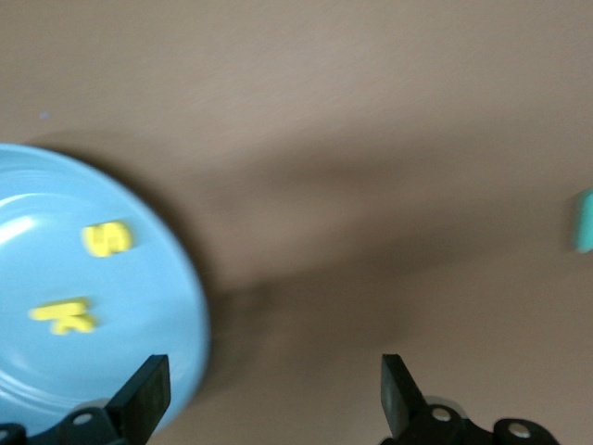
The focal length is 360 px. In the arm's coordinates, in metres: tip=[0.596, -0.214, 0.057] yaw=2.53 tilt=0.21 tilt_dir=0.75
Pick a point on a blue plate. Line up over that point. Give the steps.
Blue plate: at (102, 292)
Going straight down, the gripper lands at: (287, 296)
Error right in the picture ≈ -0.113 m
Error up in the picture ≈ 0.006 m
Picture right, in the arm's axes = (cos(yaw), sin(yaw)) = (cos(2.53), sin(2.53)) = (-0.819, 0.574)
Picture up, in the arm's axes = (-sin(yaw), cos(yaw)) = (-0.574, -0.819)
Move = error right · picture right + error up · picture up = -0.113 · (-0.819, 0.574) + 0.006 · (-0.574, -0.819) = (0.089, -0.070) m
Target = tip + move = (0.596, -0.214) + (0.089, -0.070) = (0.685, -0.284) m
Distance to move = √(0.089² + (-0.070)²) = 0.113 m
Lined up before moving (within 0.02 m)? 0.113 ≥ 0.02, so no
